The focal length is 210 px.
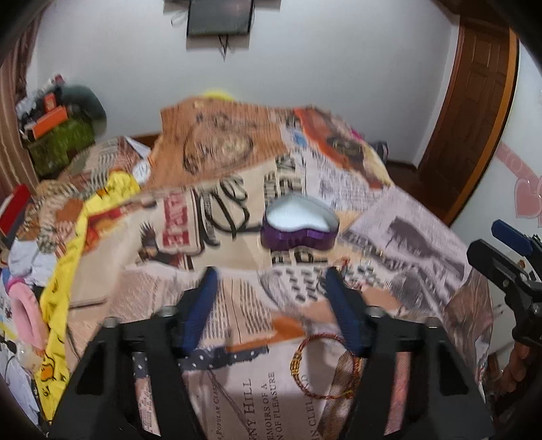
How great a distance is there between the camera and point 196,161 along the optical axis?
0.536 m

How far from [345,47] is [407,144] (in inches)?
47.33

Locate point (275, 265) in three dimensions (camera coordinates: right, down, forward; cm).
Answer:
(0.5, 5.5, 23.6)

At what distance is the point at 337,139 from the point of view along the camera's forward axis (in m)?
0.721

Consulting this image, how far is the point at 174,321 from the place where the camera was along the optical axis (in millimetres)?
70

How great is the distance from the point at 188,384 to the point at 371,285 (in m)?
0.220

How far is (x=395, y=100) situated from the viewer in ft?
4.499

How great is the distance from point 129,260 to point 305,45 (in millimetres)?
1521

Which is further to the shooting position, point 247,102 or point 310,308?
point 247,102

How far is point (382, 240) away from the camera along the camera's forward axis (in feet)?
0.944

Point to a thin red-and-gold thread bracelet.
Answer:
(315, 369)

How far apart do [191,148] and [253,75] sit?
0.980 m

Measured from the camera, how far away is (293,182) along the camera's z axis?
37.1 centimetres

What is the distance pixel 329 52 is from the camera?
3.537 ft

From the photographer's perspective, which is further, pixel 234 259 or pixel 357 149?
pixel 357 149

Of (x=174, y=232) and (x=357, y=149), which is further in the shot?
(x=357, y=149)

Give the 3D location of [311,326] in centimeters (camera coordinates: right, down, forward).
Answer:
(3.6, 9.6, 16.4)

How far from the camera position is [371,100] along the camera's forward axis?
54.04 inches
